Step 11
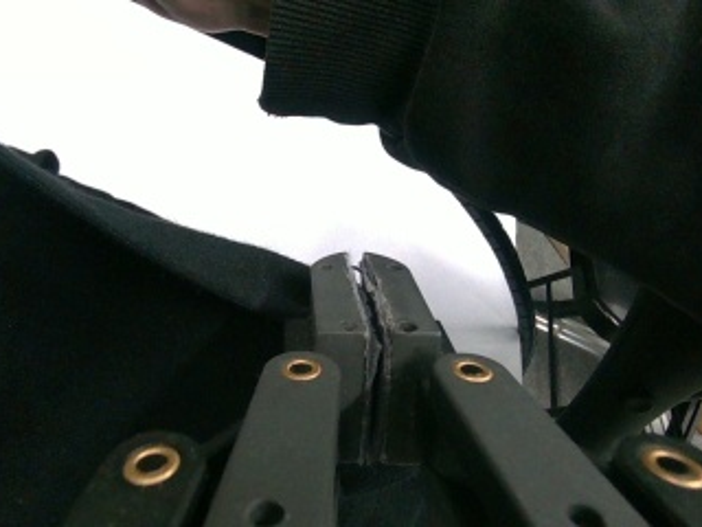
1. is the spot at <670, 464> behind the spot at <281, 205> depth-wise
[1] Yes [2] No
2
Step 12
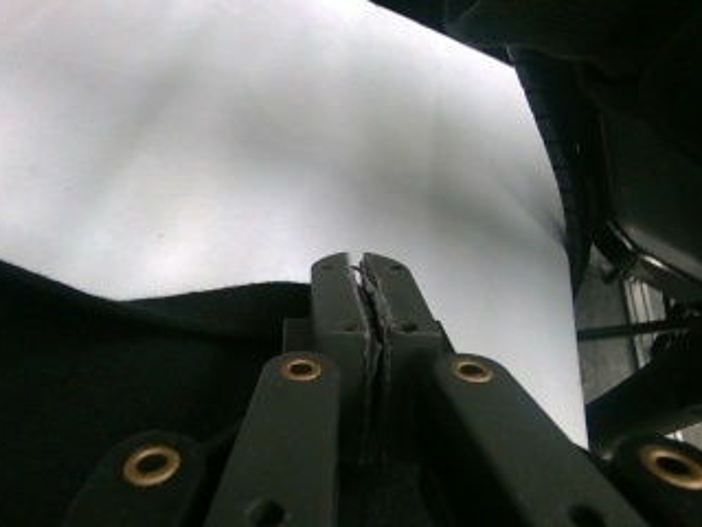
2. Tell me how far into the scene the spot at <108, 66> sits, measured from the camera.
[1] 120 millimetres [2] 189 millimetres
2
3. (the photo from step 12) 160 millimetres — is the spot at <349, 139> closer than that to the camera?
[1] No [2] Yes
1
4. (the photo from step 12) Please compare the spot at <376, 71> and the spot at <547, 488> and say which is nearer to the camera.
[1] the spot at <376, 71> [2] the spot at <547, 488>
2
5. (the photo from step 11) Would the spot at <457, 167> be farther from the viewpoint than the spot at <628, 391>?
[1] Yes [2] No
2
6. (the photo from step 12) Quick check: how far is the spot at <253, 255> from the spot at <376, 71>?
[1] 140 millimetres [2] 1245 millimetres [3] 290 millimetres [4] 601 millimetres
1
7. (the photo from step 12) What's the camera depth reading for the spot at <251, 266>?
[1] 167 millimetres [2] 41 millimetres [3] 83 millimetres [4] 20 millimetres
1
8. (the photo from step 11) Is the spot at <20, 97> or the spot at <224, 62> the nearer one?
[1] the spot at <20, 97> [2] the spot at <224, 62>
1
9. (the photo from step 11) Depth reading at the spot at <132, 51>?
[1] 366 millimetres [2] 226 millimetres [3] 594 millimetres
1
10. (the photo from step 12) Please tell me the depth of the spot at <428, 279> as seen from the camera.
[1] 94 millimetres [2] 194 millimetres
2
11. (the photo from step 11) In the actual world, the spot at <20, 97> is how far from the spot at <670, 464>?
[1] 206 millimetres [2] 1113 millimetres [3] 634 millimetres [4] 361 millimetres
4
